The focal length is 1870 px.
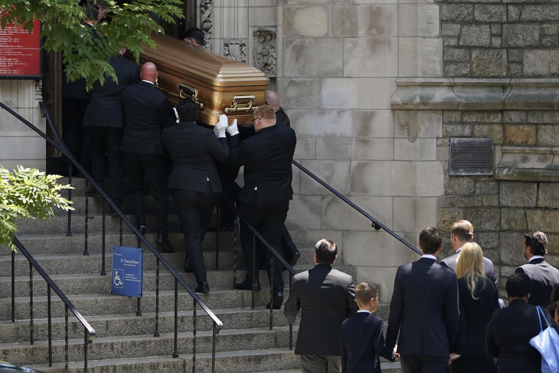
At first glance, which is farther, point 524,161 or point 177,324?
point 524,161

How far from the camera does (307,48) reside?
20516 millimetres

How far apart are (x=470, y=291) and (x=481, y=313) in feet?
0.58

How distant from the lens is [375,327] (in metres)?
12.4

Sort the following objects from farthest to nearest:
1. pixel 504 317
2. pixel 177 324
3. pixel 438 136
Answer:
pixel 438 136 → pixel 177 324 → pixel 504 317

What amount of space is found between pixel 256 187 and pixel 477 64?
11.9 feet

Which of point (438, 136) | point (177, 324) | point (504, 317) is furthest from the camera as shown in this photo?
point (438, 136)

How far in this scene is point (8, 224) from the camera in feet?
37.6

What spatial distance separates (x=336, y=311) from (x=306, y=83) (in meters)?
7.38

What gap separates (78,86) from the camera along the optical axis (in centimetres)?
2006

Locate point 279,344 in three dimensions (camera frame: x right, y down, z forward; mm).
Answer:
(-3, 1472, 17422)

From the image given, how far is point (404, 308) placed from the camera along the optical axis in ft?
42.3

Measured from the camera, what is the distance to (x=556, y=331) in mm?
11898

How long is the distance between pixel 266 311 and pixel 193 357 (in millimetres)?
2121

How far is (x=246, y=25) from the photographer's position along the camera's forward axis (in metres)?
21.0

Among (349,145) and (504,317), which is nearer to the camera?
(504,317)

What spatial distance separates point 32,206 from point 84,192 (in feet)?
26.4

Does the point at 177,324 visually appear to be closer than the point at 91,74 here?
No

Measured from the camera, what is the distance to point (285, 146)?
1784 cm

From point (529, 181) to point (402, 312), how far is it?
7538 millimetres

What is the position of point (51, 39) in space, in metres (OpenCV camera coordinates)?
(-1.54, -1.00, 12.62)

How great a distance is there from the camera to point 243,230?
59.7 feet

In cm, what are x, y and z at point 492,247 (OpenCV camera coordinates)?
(231, 66, 2027)
